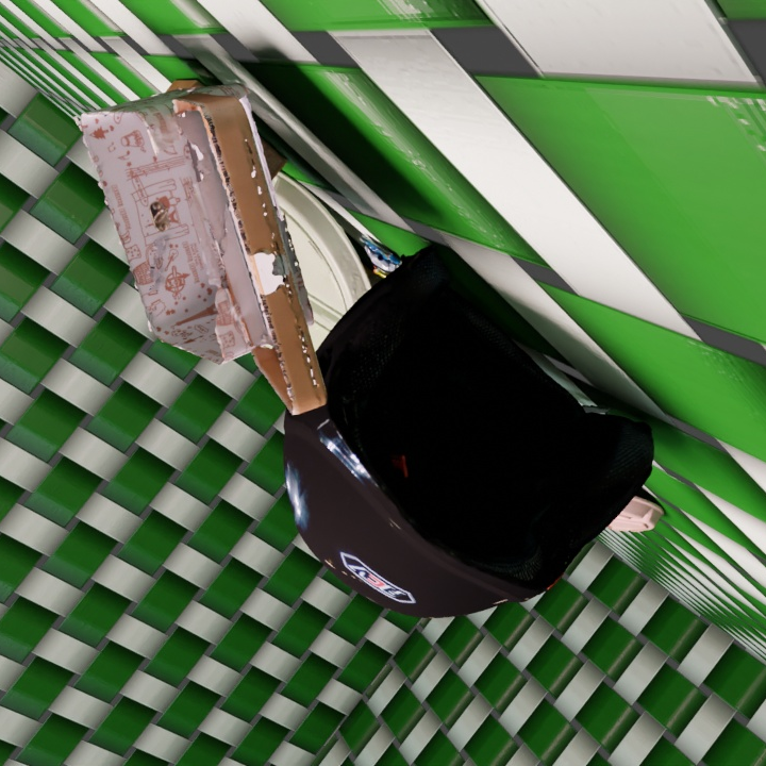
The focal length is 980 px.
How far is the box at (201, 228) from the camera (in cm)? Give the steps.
Edge pixels: (175, 88), (294, 415)
Real span: about 22.4 cm
Apparent span = sqrt((294 - 175)^2 + (415 - 88)^2) = 348 px
Depth = focal length * real span / apparent span = 980 * 22.4 / 348 = 63.1 cm
